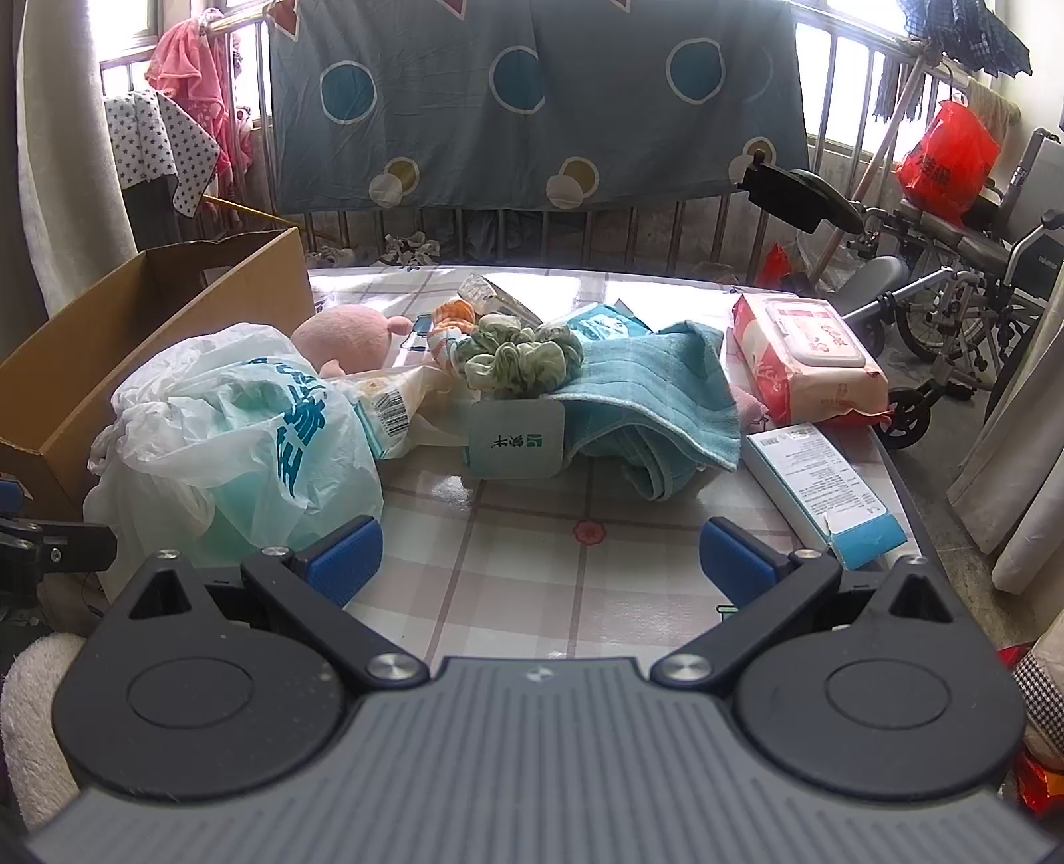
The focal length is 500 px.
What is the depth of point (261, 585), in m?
0.071
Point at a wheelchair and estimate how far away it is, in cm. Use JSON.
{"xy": [957, 280], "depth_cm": 66.6}
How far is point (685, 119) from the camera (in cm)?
150.4
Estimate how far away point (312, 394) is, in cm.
24.0
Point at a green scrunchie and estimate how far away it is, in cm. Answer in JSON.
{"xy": [523, 359], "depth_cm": 31.9}
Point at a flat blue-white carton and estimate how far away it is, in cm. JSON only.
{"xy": [824, 486], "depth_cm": 32.2}
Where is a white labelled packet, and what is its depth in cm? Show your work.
Pixel: (516, 439)
Edges: (467, 439), (563, 439)
Size in the image = 563 - 467 = 96 px
True size ≈ 6.4 cm
Distance = focal length × true size / size in the image = 500 × 6.4 / 96 = 33.3 cm
